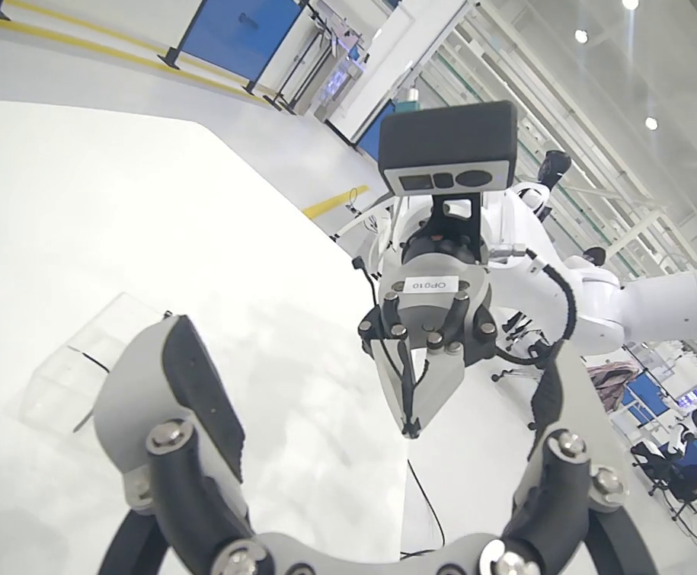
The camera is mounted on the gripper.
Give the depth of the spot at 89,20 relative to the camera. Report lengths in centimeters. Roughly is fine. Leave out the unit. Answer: 228
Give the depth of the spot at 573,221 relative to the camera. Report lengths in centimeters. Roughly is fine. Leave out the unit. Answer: 490
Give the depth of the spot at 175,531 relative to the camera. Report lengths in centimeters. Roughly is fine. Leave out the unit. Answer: 7
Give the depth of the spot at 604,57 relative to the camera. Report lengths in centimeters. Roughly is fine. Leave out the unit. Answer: 410
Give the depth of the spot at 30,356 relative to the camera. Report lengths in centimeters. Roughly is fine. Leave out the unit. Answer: 23
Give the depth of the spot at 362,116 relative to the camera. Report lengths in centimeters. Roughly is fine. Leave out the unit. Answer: 445
